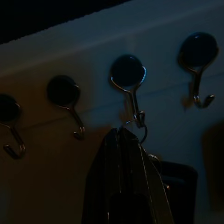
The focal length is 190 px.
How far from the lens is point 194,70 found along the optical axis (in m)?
0.110

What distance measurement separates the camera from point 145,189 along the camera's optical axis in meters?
0.066

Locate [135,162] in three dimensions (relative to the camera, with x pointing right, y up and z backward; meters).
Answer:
(0.010, -0.021, -0.078)

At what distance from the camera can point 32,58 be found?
4.15 inches

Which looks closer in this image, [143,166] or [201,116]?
[143,166]

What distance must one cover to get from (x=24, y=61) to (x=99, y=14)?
0.050 m

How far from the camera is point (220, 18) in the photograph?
101 mm

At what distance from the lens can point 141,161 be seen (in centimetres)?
7.9

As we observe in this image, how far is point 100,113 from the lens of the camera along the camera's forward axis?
12.1 cm

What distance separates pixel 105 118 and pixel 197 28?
73 millimetres

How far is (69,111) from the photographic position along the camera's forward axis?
0.117 metres

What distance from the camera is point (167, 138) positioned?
5.21 inches

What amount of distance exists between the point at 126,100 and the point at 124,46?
32mm

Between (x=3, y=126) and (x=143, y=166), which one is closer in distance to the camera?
(x=143, y=166)

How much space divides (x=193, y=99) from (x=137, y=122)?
1.47 inches

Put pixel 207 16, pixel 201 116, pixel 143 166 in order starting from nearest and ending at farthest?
pixel 143 166
pixel 207 16
pixel 201 116

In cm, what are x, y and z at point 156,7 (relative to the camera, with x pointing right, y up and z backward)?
(2.3, 5.4, -9.8)
